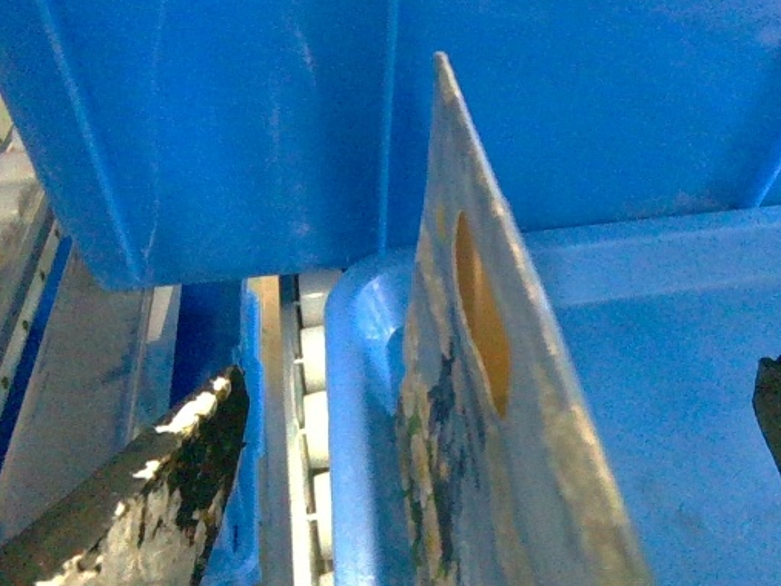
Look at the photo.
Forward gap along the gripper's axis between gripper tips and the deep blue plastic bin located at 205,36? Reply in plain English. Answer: To be level with the deep blue plastic bin located at 205,36, the gripper must still advance 121 millimetres.
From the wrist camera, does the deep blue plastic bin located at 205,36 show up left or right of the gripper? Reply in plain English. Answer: With the gripper as reference, the deep blue plastic bin located at 205,36 sits to the left.
